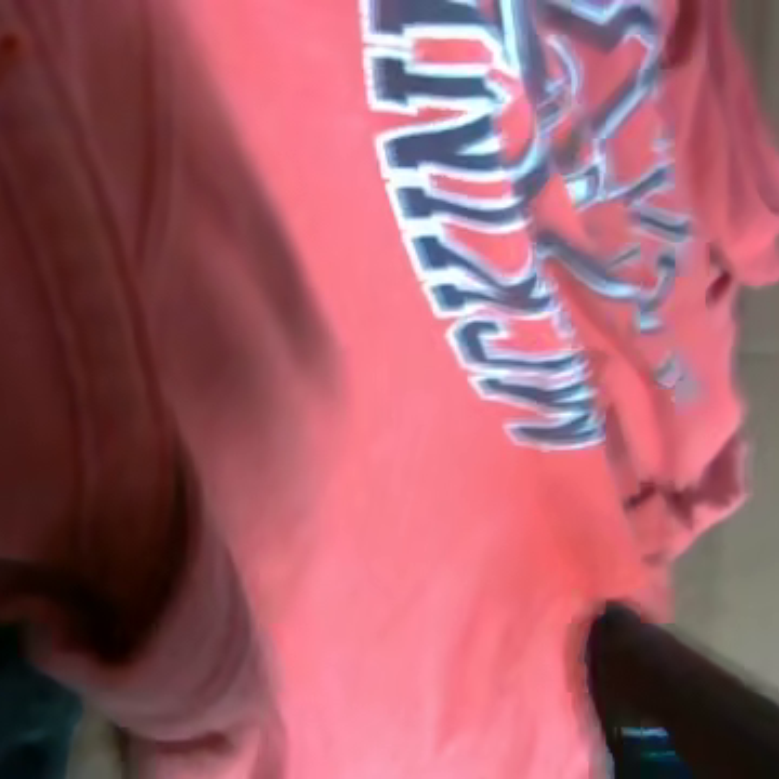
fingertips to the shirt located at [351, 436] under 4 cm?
No

